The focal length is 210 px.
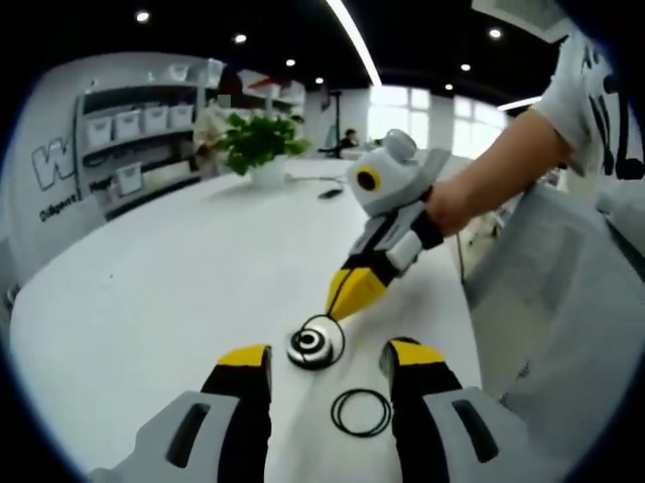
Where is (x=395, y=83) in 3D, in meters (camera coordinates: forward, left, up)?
(3.813, -1.626, 3.925)

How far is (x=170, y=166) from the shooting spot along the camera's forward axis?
5.996 feet

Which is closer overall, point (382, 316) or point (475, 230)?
point (382, 316)

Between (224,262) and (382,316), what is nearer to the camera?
(382,316)

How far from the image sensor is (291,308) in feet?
0.782

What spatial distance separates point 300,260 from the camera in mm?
333

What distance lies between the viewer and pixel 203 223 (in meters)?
0.477

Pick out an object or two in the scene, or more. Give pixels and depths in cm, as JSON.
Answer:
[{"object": "wheel", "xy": [314, 343], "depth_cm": 17.4}]

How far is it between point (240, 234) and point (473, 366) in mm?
440

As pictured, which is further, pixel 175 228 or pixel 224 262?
pixel 175 228

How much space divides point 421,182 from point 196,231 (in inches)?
18.36

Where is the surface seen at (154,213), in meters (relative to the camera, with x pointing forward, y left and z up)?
(0.595, 0.635, 0.124)

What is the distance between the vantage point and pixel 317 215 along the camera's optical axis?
20.04 inches

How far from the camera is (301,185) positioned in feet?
2.692

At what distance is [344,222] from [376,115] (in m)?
5.049

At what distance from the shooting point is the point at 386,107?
4.151 meters

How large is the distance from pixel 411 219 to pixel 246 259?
26.0 centimetres

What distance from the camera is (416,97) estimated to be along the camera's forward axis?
382.8cm
